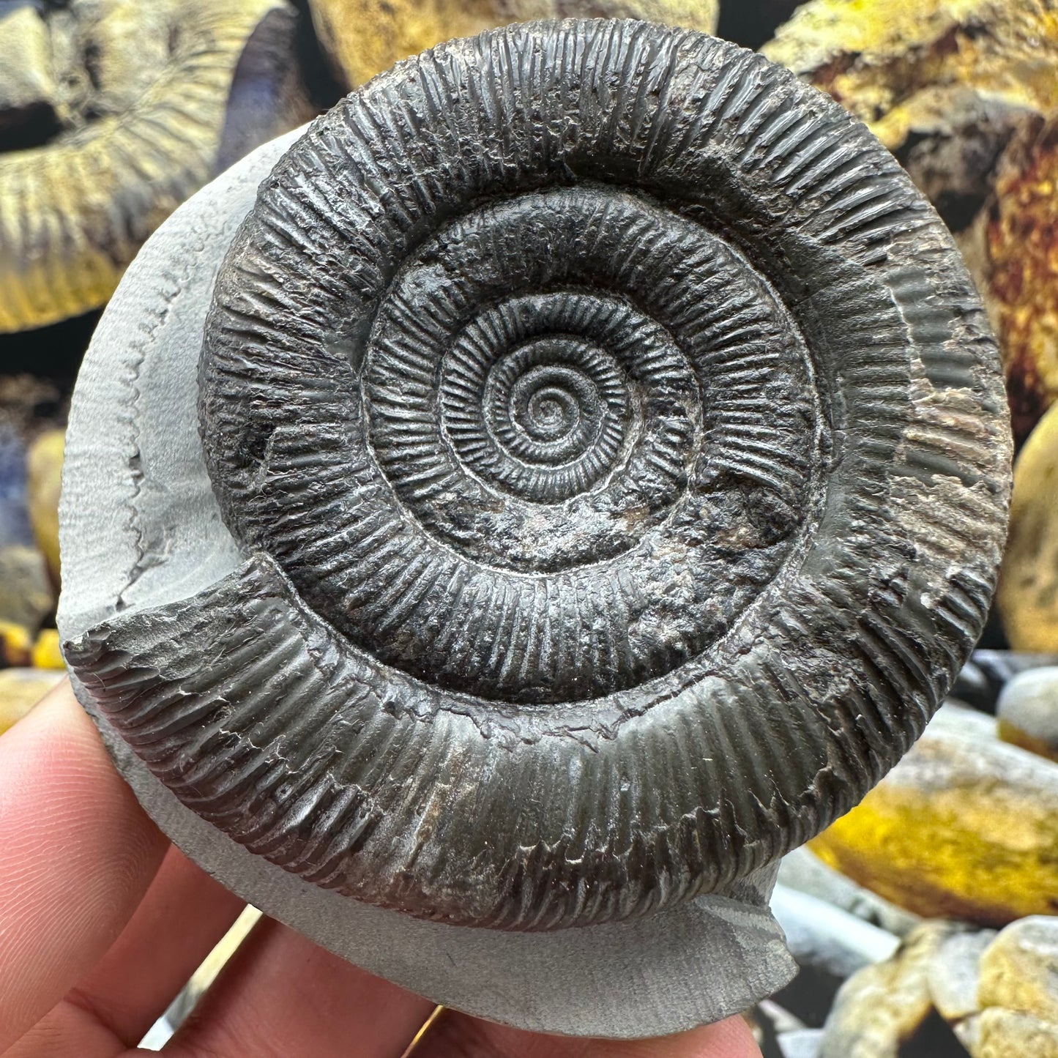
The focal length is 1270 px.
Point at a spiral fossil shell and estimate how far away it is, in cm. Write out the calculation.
Position in the image: (567, 484)
Edge pixels: (313, 877), (821, 97)
Span in the image = sqrt((821 - 313)^2 + (877 - 97)^2) = 931 px
Real span: about 7.9 cm
Distance = focal length * real span / span in the image = 1270 * 7.9 / 931 = 10.8 cm
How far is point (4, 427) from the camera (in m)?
0.157
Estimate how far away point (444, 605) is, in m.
0.106
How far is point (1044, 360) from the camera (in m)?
0.148
